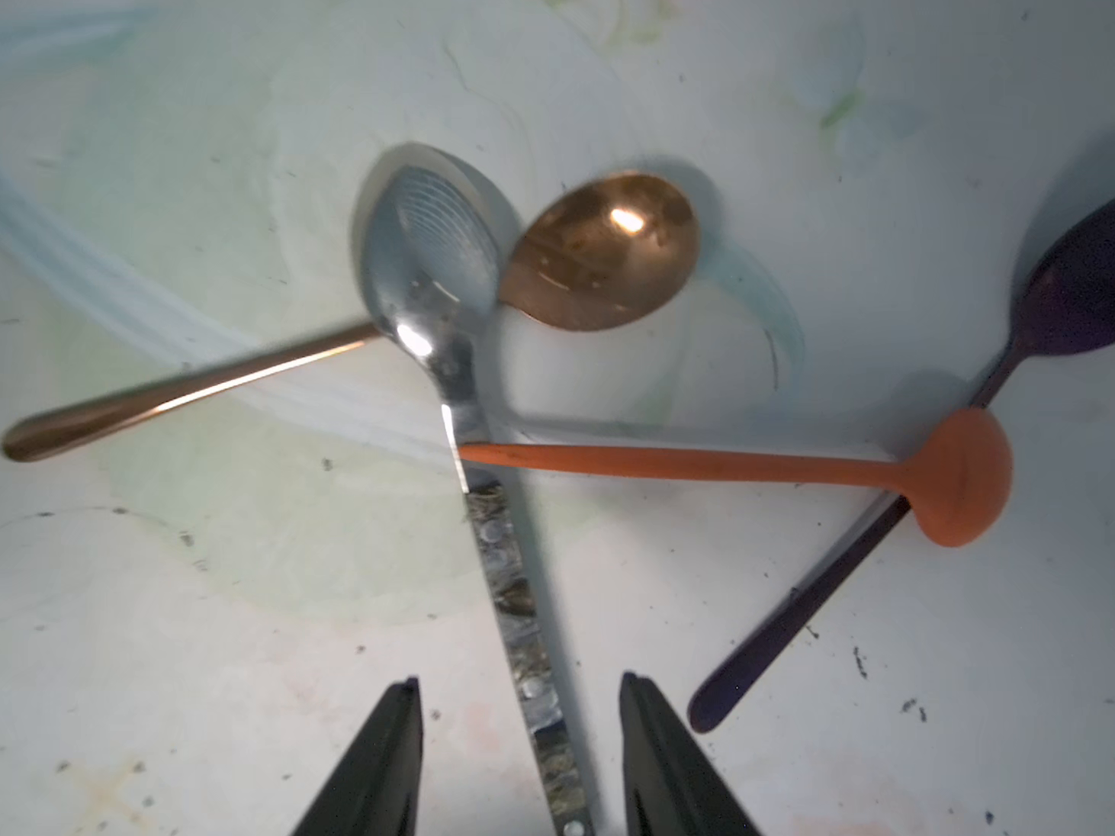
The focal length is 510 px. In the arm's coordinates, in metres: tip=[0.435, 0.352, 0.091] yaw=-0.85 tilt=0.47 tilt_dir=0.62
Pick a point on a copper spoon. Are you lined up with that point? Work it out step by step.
Copper spoon: at (604, 256)
Where the gripper would land: (492, 574)
Error right in the picture ≈ 0.032 m
Error up in the picture ≈ 0.089 m
Picture right, in the arm's axes = (cos(yaw), sin(yaw)) = (cos(-0.85), sin(-0.85)) = (0.660, -0.751)
Picture up, in the arm's axes = (-sin(yaw), cos(yaw)) = (0.751, 0.660)
Move = error right × picture right + error up × picture up = 0.032 × (0.660, -0.751) + 0.089 × (0.751, 0.660) = (0.088, 0.035) m
New position = tip + move = (0.435, 0.352) + (0.088, 0.035) = (0.523, 0.387) m
Length of the move = √(0.088² + 0.035²) = 0.095 m
Lined up (within 0.02 m)? 0.095 ≥ 0.02, so no
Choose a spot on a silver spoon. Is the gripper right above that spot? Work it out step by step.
Silver spoon: at (426, 244)
Where the gripper would land: (492, 574)
Error right in the picture ≈ -0.021 m
Error up in the picture ≈ 0.096 m
Picture right, in the arm's axes = (cos(yaw), sin(yaw)) = (cos(-0.85), sin(-0.85)) = (0.660, -0.751)
Picture up, in the arm's axes = (-sin(yaw), cos(yaw)) = (0.751, 0.660)
Move = error right × picture right + error up × picture up = -0.021 × (0.660, -0.751) + 0.096 × (0.751, 0.660) = (0.058, 0.079) m
New position = tip + move = (0.435, 0.352) + (0.058, 0.079) = (0.493, 0.431) m
Length of the move = √(0.058² + 0.079²) = 0.098 m
Lined up (within 0.02 m)? 0.098 ≥ 0.02, so no
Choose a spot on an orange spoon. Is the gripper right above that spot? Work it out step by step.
Orange spoon: at (955, 479)
Where the gripper would land: (492, 574)
Error right in the picture ≈ 0.143 m
Error up in the picture ≈ 0.029 m
Picture right, in the arm's axes = (cos(yaw), sin(yaw)) = (cos(-0.85), sin(-0.85)) = (0.660, -0.751)
Picture up, in the arm's axes = (-sin(yaw), cos(yaw)) = (0.751, 0.660)
Move = error right × picture right + error up × picture up = 0.143 × (0.660, -0.751) + 0.029 × (0.751, 0.660) = (0.116, -0.088) m
New position = tip + move = (0.435, 0.352) + (0.116, -0.088) = (0.551, 0.264) m
Length of the move = √(0.116² + (-0.088)²) = 0.146 m
Lined up (within 0.02 m)? 0.146 ≥ 0.02, so no
